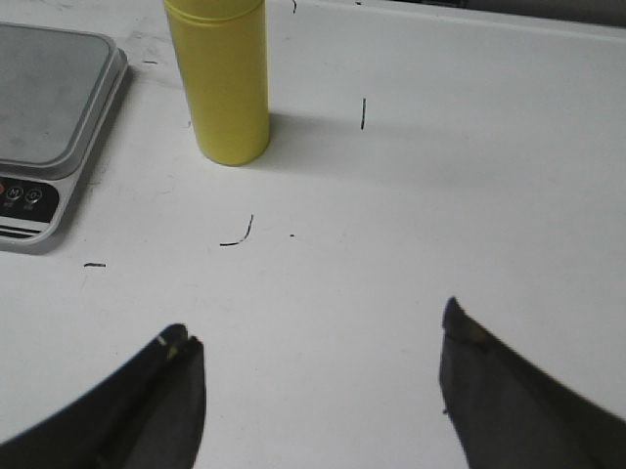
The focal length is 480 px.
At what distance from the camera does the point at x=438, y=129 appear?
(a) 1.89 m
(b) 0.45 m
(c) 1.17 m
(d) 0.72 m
b
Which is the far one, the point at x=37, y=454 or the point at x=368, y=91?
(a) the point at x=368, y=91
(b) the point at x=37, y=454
a
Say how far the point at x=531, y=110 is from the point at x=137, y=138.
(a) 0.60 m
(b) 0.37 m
b
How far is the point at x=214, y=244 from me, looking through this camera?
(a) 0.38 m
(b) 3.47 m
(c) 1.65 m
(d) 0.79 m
a
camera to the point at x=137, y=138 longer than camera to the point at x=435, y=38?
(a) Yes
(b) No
b
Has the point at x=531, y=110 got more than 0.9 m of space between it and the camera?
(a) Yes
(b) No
b
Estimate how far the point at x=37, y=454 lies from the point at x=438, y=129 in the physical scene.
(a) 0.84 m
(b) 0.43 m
b
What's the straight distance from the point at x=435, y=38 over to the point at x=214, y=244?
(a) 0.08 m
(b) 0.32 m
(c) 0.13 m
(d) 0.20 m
b
